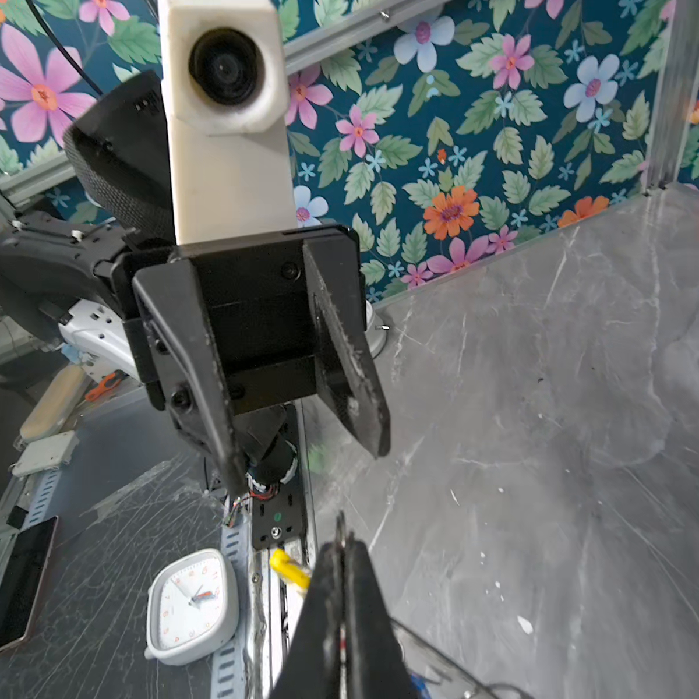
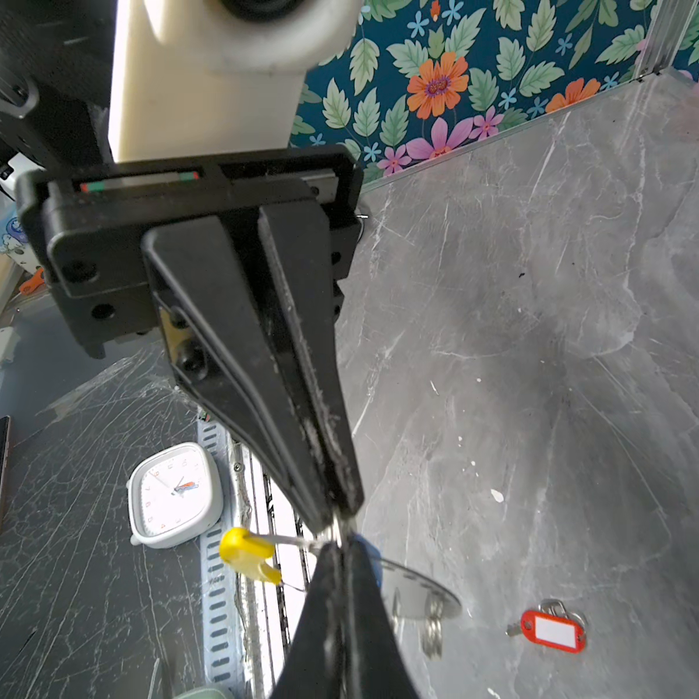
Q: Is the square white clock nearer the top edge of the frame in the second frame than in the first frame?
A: yes
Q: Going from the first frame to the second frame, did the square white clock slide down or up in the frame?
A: up
